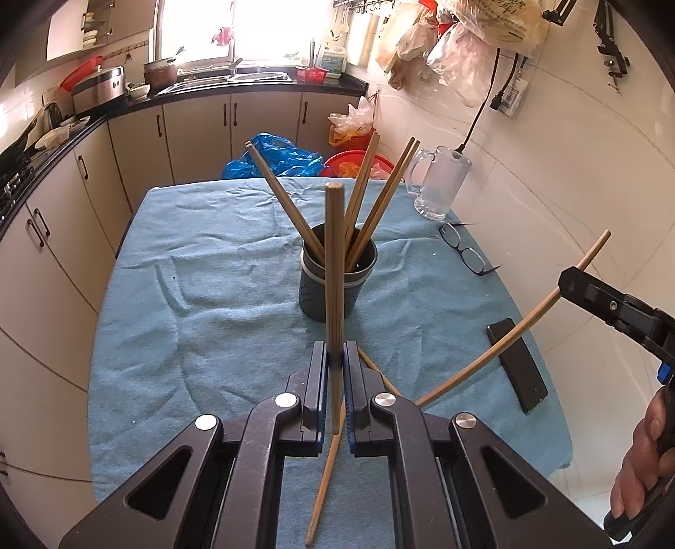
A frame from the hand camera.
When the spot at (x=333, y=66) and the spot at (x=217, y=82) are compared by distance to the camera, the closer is the spot at (x=217, y=82).
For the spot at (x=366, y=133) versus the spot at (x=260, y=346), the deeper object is the spot at (x=366, y=133).
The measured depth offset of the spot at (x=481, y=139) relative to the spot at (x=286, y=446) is forty-nine centimetres.
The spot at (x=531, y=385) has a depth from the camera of thirty centimetres.
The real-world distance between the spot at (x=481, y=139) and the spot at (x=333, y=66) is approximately one hundred twenty-eight centimetres.
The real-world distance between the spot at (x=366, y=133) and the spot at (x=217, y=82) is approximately eighty-nine centimetres.
